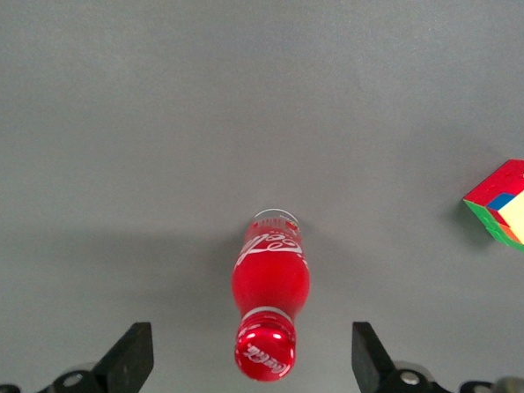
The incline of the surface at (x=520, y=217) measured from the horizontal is 3 deg.
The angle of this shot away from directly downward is 11 deg.
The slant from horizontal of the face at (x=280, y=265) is 65 deg.
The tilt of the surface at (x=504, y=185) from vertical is 0 deg.
